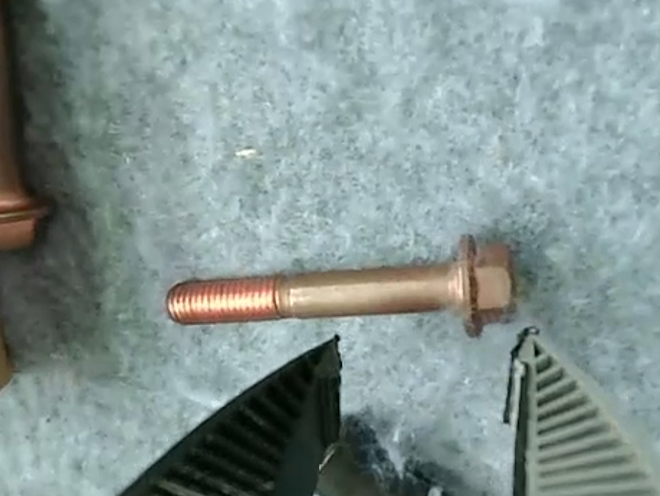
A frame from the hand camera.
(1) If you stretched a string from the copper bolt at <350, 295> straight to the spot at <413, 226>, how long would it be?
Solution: My estimate is 2.0 cm.
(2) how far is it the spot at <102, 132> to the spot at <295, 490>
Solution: Approximately 8.3 cm.
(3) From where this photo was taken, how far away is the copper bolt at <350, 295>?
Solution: I'd say 13.5 cm.
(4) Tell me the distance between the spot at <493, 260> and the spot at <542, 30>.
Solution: Estimated: 4.3 cm.
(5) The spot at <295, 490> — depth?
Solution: 10.2 cm from the camera.
